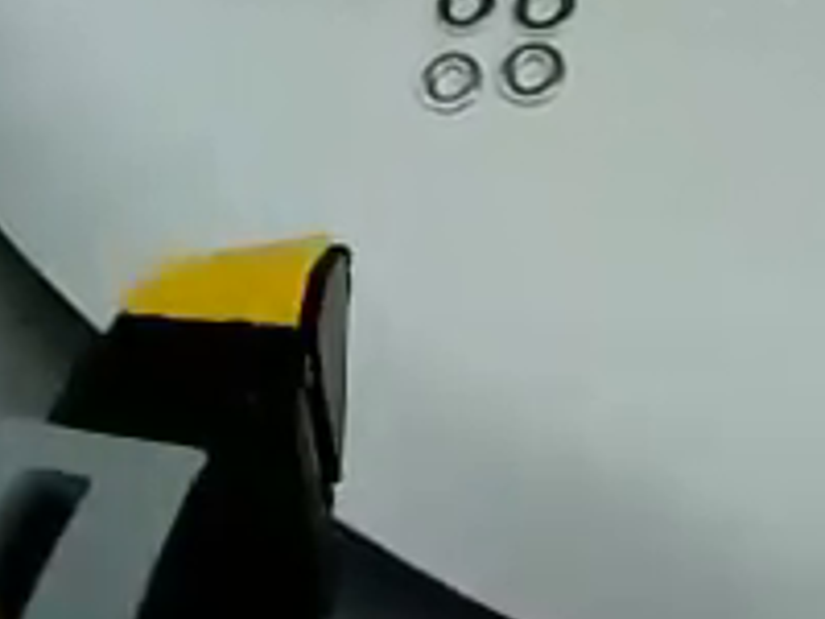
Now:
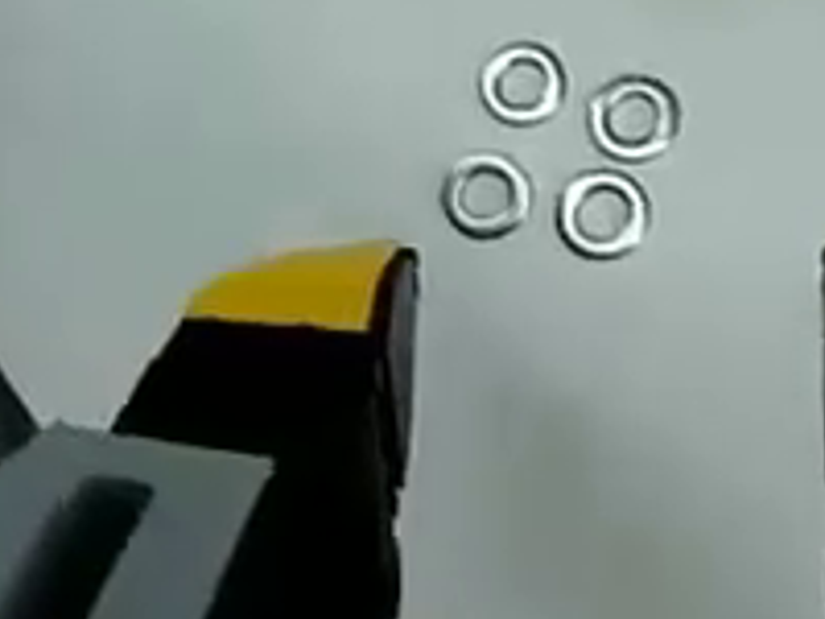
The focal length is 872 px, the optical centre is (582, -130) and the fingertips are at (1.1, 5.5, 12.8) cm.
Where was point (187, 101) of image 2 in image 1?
[227, 87]
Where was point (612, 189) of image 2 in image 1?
[539, 56]
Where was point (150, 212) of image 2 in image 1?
[210, 171]
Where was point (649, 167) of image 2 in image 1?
[564, 35]
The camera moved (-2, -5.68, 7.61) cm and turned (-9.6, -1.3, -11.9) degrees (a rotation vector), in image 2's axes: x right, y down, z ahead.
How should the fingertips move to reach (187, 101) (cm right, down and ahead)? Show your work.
Match in image 1: (227, 87)
Lens distortion: large, but it has little effect on this depth
Without the rotation = (227, 87) rotated by (9.6, 1.3, 11.9) degrees = (235, -136)
Parallax in y = -136 - 101 = -237 px
Pixels from centre = -136 - (-130) = -6 px
Depth = (focal length * move down - pixels from centre * move ahead) / parallax = (872 * (-5.68) - (-6) * 7.61) / (-237) = (-4952.96 - (-45.66)) / (-237) = -4907.3 / (-237) = 20.7 cm
Right of the camera ≈ -10.4 cm
Down from the camera ≈ 6.1 cm
Offset = (right, down, depth) - fingertips = (-10.4, 6.1, 20.7) - (1.1, 5.5, 12.8) = (-11.5, 0.6, 7.9) cm
Between the fingers? no
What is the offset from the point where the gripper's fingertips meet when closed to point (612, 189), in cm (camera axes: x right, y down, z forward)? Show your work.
Match in image 1: (539, 56)
Lens distortion: small
Without the rotation = (539, 56) rotated by (9.6, 1.3, 11.9) degrees = (538, -102)
Parallax in y = -102 - 189 = -291 px
Pixels from centre = -102 - (-130) = 28 px
Depth = (focal length * move down - pixels from centre * move ahead) / parallax = (872 * (-5.68) - 28 * 7.61) / (-291) = (-4952.96 - 213.08) / (-291) = -5166.04 / (-291) = 17.8 cm
Right of the camera ≈ 0.6 cm
Down from the camera ≈ 6.8 cm
Offset = (right, down, depth) - fingertips = (0.6, 6.8, 17.8) - (1.1, 5.5, 12.8) = (-0.5, 1.3, 5.0) cm
Between the fingers? no
